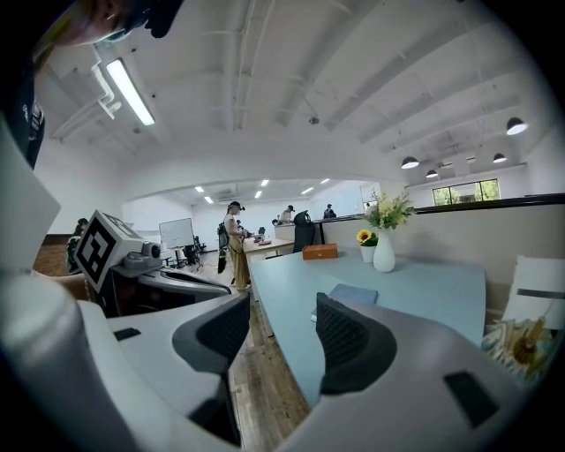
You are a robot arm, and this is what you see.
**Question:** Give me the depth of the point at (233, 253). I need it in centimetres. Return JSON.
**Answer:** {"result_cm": 211.6}

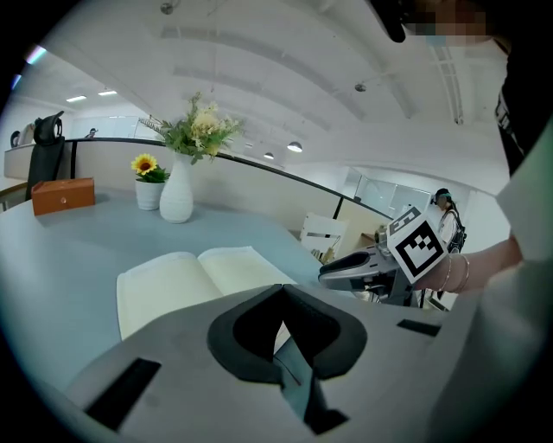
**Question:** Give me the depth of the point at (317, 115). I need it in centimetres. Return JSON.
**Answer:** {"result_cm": 332.6}

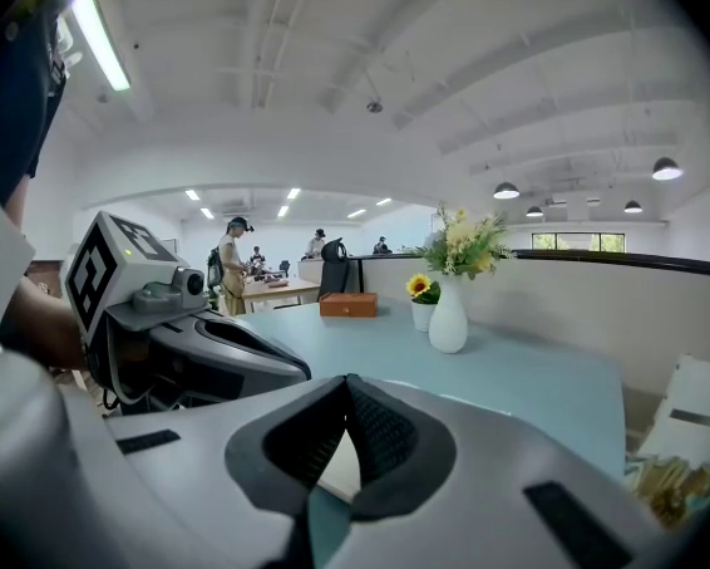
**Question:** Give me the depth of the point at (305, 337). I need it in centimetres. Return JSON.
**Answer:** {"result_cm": 59.8}

